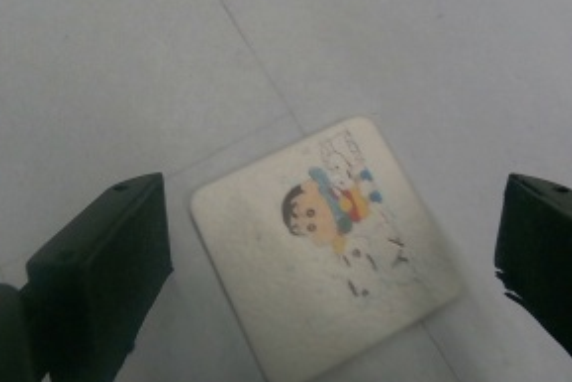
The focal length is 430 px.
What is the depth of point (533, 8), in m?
0.142
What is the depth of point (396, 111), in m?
0.132
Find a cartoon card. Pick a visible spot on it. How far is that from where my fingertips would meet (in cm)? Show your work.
Where the fingertips would meet: at (328, 198), depth: about 11.2 cm
Cartoon card: at (325, 246), depth: about 11.6 cm
Ahead = object depth - fingertip depth = 11.6 - 11.2 = 0.4 cm
Right of the fingertips: about 0.0 cm
Down from the fingertips: about 1.3 cm
Total distance = sqrt(ahead^2 + right^2 + down^2) = sqrt(0.4^2 + 0.0^2 + 1.3^2) = 1.4 cm
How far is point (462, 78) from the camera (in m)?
0.136
